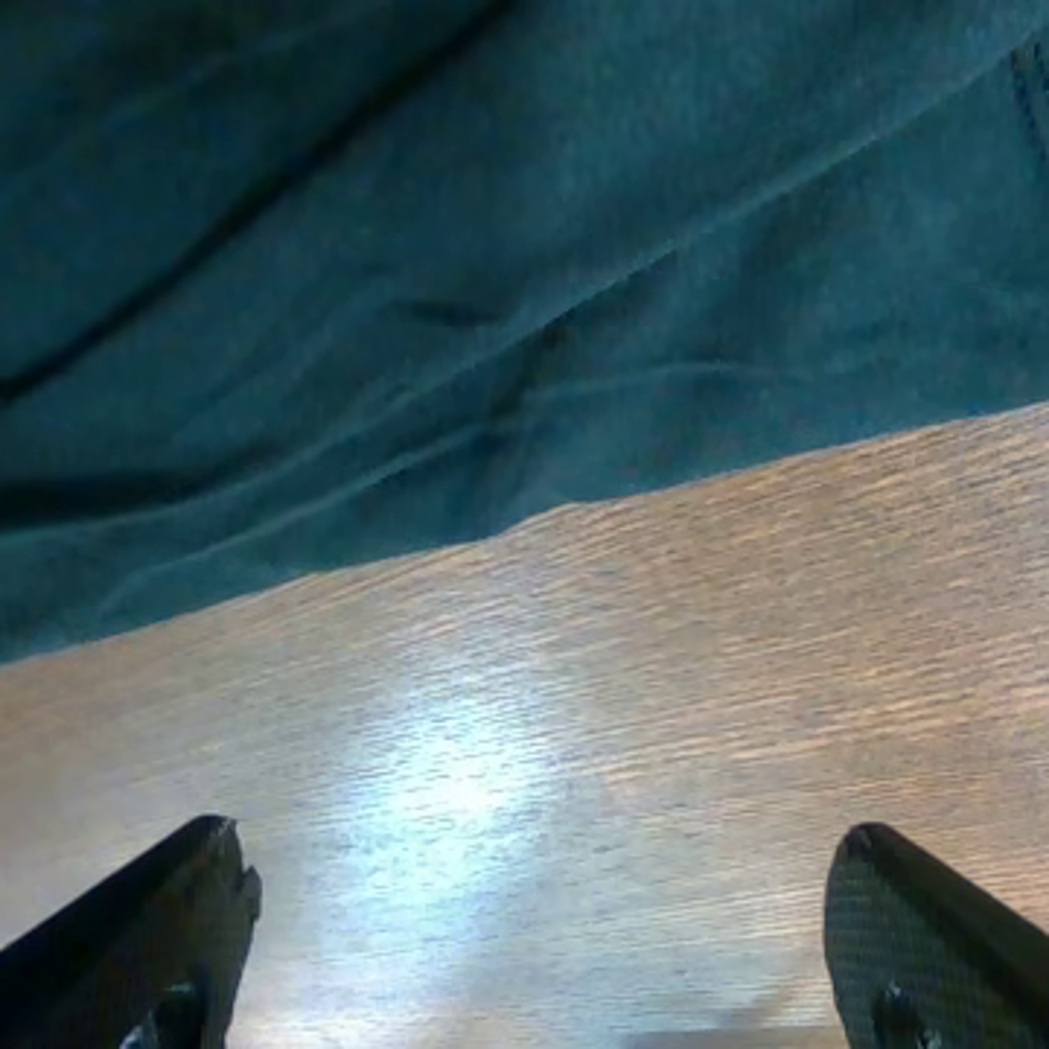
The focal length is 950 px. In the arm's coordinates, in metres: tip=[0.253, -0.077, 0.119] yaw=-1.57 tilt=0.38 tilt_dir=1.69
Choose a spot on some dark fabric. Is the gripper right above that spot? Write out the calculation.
Dark fabric: pixel (152, 304)
Where the gripper would land: (752, 448)
Offset right in the picture ~ -0.152 m
Offset up in the picture ~ 0.015 m
Picture right, in the arm's axes = (cos(yaw), sin(yaw)) = (cos(-1.57), sin(-1.57)) = (0.001, -1.000)
Picture up, in the arm's axes = (-sin(yaw), cos(yaw)) = (1.000, 0.001)
Move = offset right * picture right + offset up * picture up = -0.152 * (0.001, -1.000) + 0.015 * (1.000, 0.001) = (0.015, 0.152) m
Goal = tip + move = (0.253, -0.077) + (0.015, 0.152) = (0.268, 0.075) m
Distance to move = sqrt(0.015**2 + 0.152**2) = 0.153 m
Lined up (within 0.02 m)? 0.153 >= 0.02, so no
